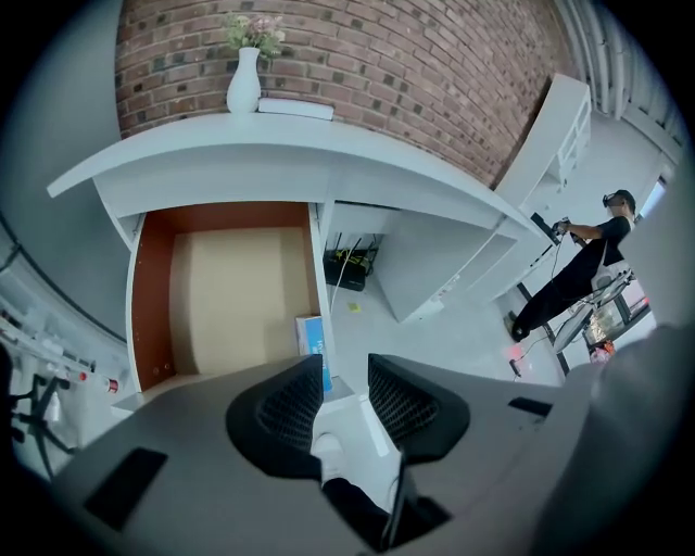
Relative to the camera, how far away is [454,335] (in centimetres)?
99.5

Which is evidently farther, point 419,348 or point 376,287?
point 376,287

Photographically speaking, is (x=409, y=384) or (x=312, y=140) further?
(x=312, y=140)

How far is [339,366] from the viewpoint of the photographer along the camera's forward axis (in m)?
0.726

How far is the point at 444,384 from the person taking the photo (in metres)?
0.052

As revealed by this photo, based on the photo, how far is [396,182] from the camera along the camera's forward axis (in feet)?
0.626

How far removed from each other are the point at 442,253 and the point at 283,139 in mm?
695

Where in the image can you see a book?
(295, 108)

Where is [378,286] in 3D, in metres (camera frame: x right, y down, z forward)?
(0.219, 0.061, 1.091)

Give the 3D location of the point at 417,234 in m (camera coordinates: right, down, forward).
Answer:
(0.351, -0.210, 0.755)

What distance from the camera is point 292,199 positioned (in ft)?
0.639

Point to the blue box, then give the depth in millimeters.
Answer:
(312,338), 191 millimeters

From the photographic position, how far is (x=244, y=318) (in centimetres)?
28.3

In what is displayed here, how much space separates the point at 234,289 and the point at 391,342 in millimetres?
819

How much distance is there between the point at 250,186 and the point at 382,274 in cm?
99.4

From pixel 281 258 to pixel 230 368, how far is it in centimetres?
24.0

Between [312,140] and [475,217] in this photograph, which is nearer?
[312,140]

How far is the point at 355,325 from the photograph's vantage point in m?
0.879

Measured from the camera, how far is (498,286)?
112.6cm

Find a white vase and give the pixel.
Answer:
[242,81]
